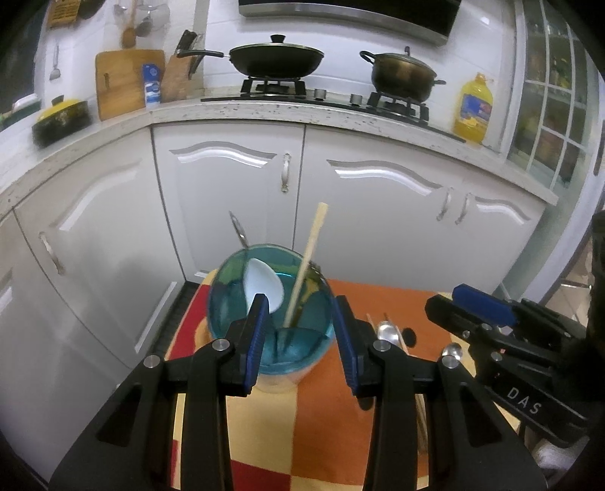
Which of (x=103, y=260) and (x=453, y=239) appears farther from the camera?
(x=453, y=239)

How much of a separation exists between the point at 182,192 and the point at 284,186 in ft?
1.082

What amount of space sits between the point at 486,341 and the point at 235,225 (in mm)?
693

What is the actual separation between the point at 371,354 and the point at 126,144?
671 mm

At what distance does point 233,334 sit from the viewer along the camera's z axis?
90 mm

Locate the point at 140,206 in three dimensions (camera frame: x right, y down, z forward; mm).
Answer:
(-469, -121, 569)

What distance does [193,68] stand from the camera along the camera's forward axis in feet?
2.228

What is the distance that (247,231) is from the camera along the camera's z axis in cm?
71.4

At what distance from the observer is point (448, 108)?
2.616 ft

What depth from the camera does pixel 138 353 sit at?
588mm

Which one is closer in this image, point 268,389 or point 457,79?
point 268,389

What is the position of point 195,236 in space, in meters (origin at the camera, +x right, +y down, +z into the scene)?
(-0.362, -0.038, 0.761)

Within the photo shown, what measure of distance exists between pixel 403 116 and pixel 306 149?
346 millimetres

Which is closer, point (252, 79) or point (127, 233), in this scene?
point (127, 233)

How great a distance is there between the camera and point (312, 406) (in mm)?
236

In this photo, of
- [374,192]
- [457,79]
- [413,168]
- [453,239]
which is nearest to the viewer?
[413,168]

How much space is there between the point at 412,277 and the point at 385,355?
769 mm

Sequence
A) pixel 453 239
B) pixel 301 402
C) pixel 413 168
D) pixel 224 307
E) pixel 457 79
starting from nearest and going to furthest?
1. pixel 224 307
2. pixel 301 402
3. pixel 413 168
4. pixel 453 239
5. pixel 457 79

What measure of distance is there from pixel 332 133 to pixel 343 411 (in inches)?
21.25

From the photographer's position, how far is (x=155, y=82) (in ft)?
2.069

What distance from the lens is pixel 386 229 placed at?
25.16 inches

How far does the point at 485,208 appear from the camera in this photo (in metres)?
0.535

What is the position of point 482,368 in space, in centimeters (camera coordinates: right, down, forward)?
(8.5, 5.6, 7.1)
